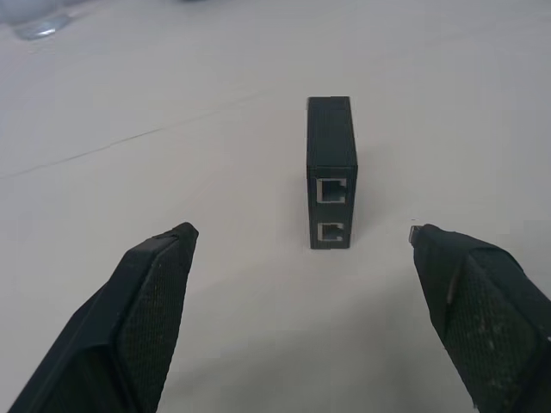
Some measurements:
Lengthwise, the box @ (332, 171) comes in at around seven centimetres.
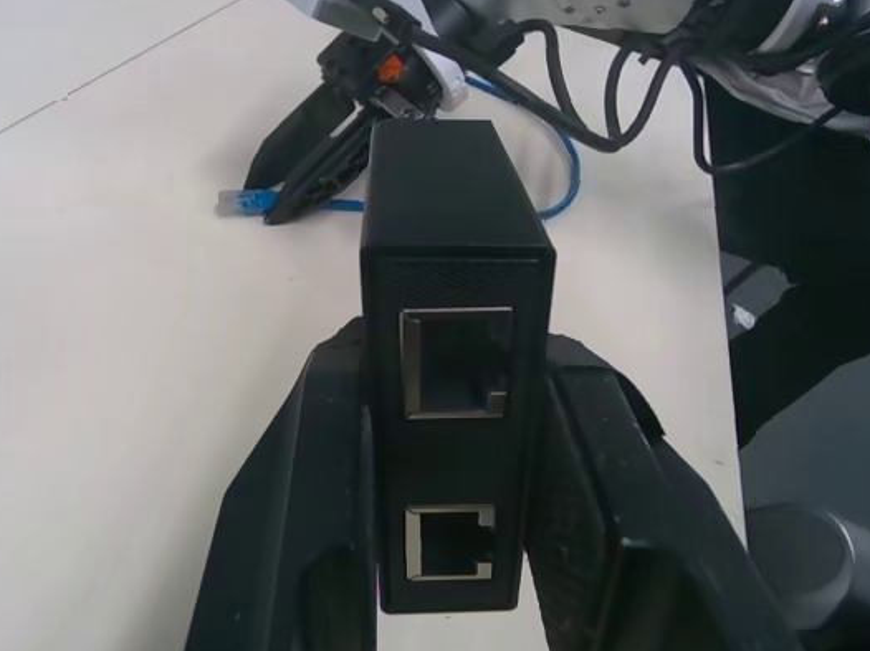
Lengthwise, the small black box @ (452, 369) comes in at around seven centimetres.
